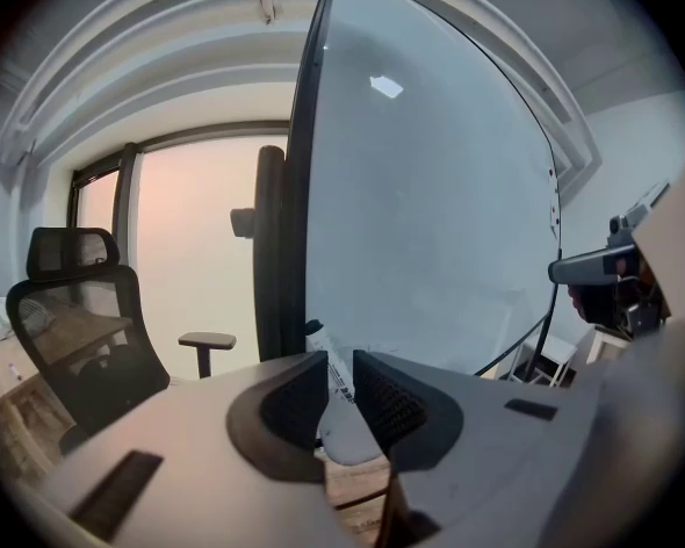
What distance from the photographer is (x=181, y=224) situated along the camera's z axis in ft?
2.636

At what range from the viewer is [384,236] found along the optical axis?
164 millimetres

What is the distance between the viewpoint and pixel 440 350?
0.744ft

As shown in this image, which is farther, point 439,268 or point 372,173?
point 439,268

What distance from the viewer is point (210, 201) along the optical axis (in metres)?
0.825

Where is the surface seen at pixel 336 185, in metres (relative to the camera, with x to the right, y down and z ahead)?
(-0.005, -0.076, 0.140)

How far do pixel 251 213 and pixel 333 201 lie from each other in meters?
0.068

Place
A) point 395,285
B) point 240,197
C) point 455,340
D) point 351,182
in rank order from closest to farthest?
point 351,182 < point 395,285 < point 455,340 < point 240,197

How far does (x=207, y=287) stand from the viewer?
0.885 meters

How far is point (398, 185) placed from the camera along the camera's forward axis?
16.1cm

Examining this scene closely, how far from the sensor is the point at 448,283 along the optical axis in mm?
208

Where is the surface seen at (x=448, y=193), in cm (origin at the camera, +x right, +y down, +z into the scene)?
(13.3, -9.9, 18.7)

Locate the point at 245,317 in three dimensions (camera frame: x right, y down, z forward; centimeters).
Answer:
(-57.8, 26.5, 95.4)

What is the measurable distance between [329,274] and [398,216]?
91 mm

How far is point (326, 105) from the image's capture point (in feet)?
0.403

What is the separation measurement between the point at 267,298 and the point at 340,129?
161 millimetres

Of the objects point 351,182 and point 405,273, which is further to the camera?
point 405,273

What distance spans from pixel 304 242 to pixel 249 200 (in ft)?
3.194

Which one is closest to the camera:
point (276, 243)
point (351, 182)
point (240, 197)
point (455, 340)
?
point (276, 243)

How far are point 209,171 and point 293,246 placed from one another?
3.822 feet

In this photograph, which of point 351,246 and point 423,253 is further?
point 423,253

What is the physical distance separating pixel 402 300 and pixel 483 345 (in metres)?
0.268

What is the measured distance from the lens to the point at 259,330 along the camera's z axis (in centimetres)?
12.6
